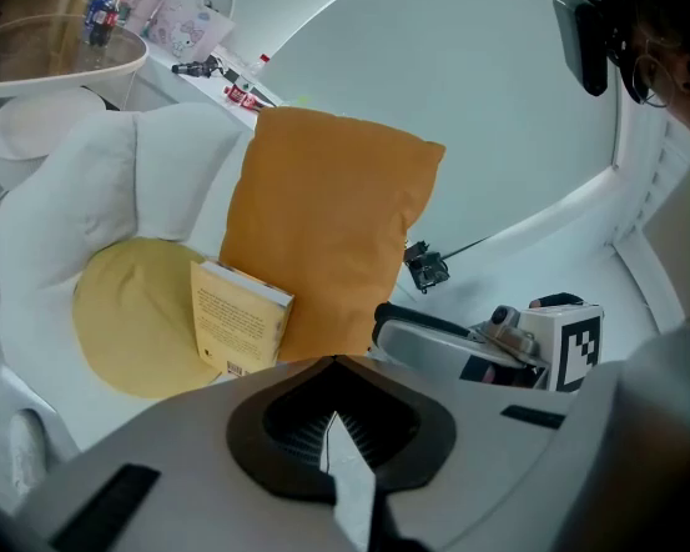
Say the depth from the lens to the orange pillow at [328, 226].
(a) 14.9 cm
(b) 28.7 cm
b
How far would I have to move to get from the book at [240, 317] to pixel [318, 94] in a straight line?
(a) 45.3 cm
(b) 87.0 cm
b
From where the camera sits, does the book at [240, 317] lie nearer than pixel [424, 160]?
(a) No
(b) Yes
b
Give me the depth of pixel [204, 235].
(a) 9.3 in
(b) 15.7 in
b
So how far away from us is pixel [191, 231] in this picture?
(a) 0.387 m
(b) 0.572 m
a
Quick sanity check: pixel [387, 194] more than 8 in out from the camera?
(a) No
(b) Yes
b
